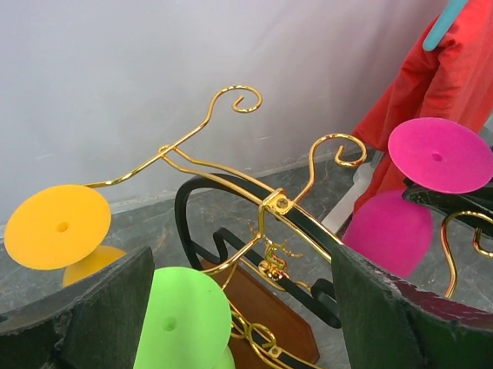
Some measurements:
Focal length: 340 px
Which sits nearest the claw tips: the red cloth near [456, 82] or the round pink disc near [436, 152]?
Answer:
the round pink disc
